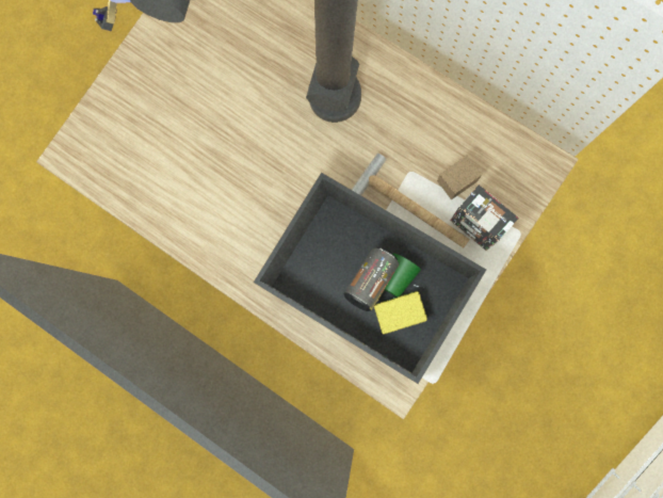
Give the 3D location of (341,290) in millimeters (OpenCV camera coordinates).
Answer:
(22, 92, 1548)

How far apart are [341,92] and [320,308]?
1.531ft

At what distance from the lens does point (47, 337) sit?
100.11 inches

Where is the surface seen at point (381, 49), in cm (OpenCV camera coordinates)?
(11.3, -45.6, 161.7)

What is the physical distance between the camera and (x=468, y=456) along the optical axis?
7.885 feet

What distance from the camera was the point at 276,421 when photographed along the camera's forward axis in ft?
6.583

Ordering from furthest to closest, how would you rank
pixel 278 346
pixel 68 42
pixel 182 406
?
pixel 68 42 > pixel 278 346 > pixel 182 406

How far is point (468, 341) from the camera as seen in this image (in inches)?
96.56

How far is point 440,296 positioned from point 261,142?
1.752ft

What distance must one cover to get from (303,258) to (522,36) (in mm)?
646

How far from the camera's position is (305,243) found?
5.139 feet

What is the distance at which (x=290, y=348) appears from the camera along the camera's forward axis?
2.486m

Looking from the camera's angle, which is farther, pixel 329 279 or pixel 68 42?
pixel 68 42

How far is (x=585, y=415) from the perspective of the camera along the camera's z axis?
239.8 centimetres

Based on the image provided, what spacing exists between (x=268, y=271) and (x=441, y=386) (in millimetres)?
1219

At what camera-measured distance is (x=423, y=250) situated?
152.6cm

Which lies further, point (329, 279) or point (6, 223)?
point (6, 223)
